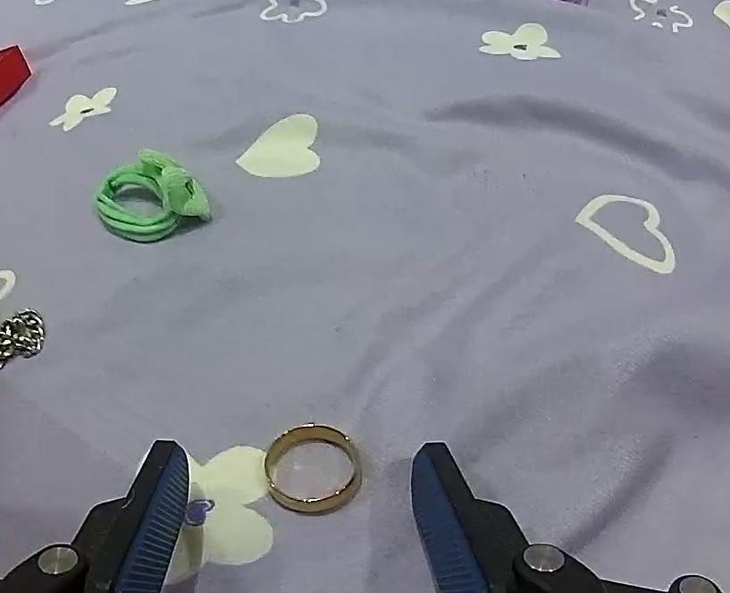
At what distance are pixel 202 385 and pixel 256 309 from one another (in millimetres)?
30

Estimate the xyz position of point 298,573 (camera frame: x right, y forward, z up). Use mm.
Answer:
(-13, 105, -58)

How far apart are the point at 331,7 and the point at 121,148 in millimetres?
158

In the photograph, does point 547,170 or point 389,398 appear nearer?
point 389,398

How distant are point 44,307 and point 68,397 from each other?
4.9 centimetres

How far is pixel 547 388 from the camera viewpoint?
127 millimetres

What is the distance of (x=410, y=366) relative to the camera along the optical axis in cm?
14.3

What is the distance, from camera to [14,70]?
323mm

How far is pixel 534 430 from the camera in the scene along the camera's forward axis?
121mm

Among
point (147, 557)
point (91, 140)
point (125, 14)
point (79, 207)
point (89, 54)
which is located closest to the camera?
point (147, 557)

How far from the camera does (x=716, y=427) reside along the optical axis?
11.9 cm

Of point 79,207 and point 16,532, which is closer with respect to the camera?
point 16,532

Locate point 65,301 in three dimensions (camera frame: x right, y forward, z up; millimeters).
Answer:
(-108, 178, -1)

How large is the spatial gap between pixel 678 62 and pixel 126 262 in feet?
0.928

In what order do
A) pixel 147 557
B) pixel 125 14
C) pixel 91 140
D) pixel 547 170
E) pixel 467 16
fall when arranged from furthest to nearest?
pixel 125 14
pixel 467 16
pixel 91 140
pixel 547 170
pixel 147 557

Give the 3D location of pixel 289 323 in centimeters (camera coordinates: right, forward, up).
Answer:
(-2.2, 16.1, -0.8)

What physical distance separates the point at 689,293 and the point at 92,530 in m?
0.162

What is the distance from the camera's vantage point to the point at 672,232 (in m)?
0.169

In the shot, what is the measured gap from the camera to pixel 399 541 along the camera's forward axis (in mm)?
108

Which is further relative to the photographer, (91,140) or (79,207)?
(91,140)

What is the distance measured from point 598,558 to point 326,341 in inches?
3.64

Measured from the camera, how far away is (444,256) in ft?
0.562

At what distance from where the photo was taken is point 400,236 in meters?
0.181
